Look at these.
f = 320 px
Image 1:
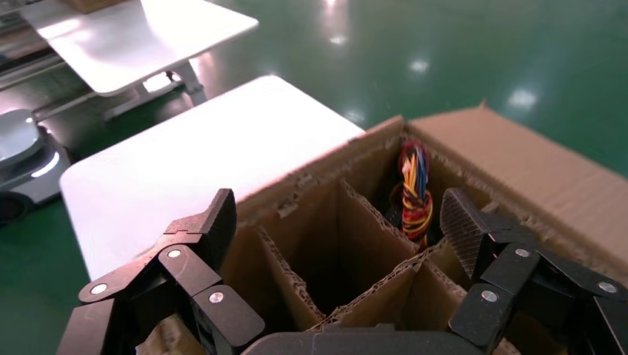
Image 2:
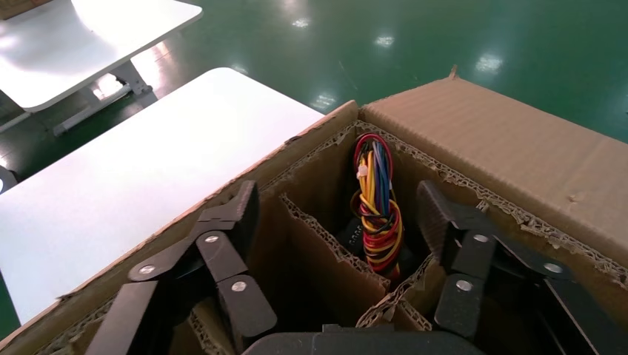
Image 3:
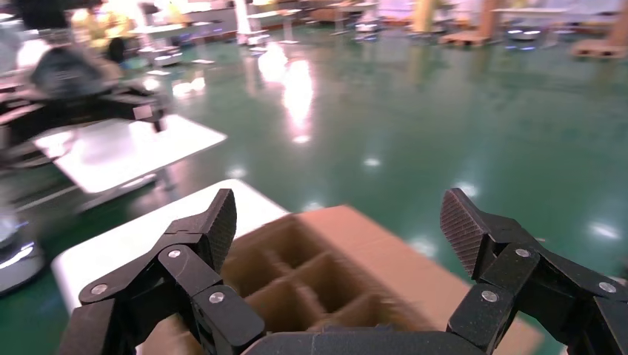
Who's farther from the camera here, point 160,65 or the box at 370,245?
point 160,65
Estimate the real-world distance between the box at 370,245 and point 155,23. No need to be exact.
6.7m
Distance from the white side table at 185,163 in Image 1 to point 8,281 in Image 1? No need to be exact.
1.2m
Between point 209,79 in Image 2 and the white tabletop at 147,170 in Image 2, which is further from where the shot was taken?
point 209,79 in Image 2
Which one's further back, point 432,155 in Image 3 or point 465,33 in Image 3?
point 465,33 in Image 3
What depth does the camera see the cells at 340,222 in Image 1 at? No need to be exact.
0.3m
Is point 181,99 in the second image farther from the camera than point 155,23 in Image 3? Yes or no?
no
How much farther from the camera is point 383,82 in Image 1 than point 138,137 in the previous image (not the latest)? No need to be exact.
1.2m
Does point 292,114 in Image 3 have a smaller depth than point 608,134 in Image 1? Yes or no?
no
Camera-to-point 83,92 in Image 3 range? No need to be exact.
0.3m
